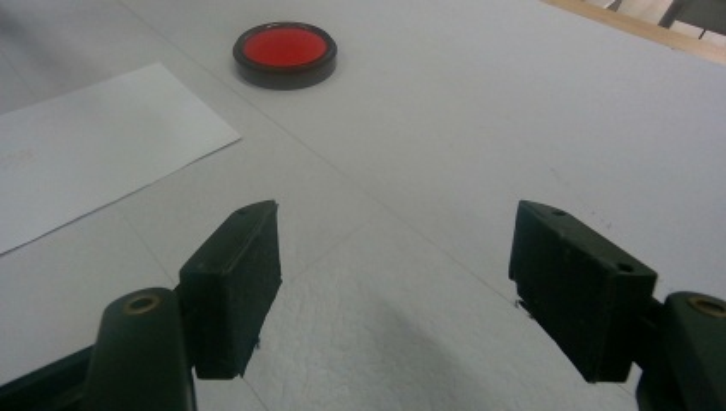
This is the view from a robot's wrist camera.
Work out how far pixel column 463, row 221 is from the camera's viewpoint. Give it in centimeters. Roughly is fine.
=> 18 cm
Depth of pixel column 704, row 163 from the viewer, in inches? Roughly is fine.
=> 8 in
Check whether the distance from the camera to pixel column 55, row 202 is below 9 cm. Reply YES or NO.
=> NO
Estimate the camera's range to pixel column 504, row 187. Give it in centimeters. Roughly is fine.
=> 19 cm
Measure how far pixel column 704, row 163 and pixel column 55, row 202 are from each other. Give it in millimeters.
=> 340 mm
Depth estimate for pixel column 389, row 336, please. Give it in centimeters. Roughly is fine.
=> 14 cm
